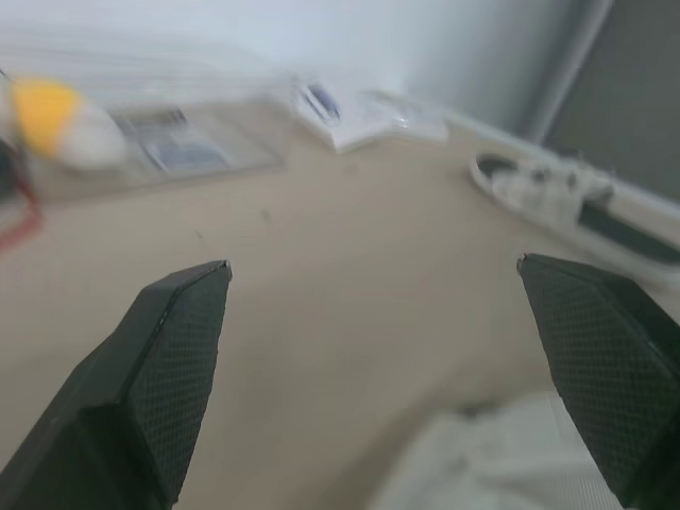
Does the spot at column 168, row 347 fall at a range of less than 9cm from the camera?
Yep
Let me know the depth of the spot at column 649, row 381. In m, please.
0.061m
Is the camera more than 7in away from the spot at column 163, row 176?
Yep
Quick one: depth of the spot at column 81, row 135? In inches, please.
14.2in
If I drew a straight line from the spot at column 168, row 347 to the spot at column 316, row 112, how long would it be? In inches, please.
24.9in
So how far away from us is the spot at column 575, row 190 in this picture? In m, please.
0.479m
